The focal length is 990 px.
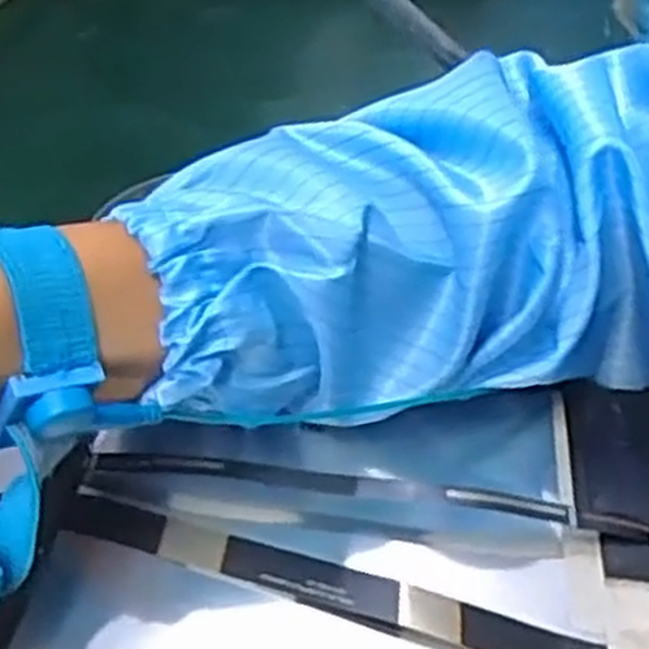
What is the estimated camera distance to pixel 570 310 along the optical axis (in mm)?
287

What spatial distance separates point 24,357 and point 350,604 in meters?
0.10

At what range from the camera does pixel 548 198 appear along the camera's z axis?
269mm

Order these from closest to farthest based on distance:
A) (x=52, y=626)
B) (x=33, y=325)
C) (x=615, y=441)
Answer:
(x=33, y=325) → (x=52, y=626) → (x=615, y=441)

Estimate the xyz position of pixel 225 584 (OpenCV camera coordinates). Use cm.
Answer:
(-2.5, 6.6, 25.0)

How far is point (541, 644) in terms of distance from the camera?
24.1 cm

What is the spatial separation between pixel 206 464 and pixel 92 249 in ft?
0.25

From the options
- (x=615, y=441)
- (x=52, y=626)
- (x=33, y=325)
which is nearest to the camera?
(x=33, y=325)

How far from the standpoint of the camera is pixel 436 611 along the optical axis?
24.6 centimetres

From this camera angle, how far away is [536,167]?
265 mm

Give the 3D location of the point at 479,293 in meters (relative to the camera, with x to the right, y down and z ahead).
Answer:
(0.040, -0.008, 0.269)

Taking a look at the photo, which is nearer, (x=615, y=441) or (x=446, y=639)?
(x=446, y=639)

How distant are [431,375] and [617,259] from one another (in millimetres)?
72

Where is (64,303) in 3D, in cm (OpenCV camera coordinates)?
(-6.0, -0.5, 22.0)

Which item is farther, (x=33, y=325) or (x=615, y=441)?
(x=615, y=441)

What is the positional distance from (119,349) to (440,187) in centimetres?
9.7

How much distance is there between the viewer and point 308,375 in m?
0.27

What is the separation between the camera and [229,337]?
0.802 feet

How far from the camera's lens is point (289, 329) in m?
0.26

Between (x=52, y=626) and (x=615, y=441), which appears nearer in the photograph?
(x=52, y=626)

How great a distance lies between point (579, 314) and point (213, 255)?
0.11m

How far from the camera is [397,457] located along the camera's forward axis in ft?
1.00

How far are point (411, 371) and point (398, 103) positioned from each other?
77 mm
